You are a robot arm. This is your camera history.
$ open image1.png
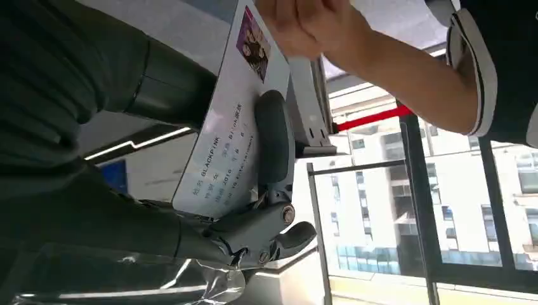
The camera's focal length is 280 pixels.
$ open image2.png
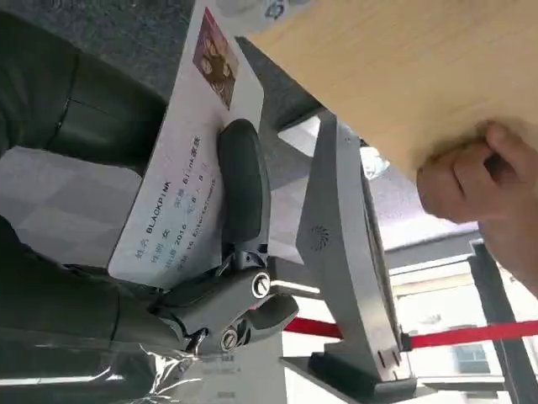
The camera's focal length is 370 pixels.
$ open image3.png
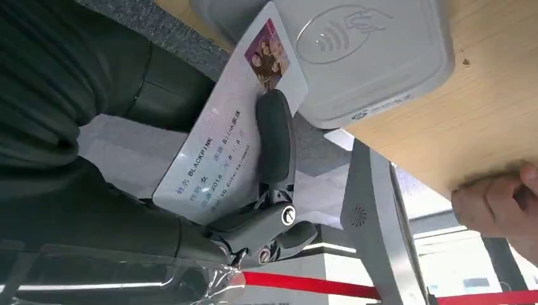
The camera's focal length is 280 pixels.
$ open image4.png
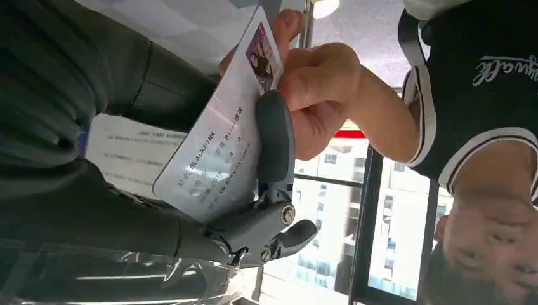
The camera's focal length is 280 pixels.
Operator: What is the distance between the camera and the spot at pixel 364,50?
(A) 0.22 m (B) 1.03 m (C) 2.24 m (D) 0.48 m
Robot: C
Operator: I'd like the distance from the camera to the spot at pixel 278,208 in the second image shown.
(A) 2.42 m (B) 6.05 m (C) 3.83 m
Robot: A
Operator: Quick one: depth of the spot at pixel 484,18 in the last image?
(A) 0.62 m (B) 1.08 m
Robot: A
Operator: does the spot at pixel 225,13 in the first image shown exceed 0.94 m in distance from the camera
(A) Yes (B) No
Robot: A
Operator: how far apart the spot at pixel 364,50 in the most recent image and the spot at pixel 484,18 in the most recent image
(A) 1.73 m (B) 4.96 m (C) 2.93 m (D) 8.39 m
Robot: A
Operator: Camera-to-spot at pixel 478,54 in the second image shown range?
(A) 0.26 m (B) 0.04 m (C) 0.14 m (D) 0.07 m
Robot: A
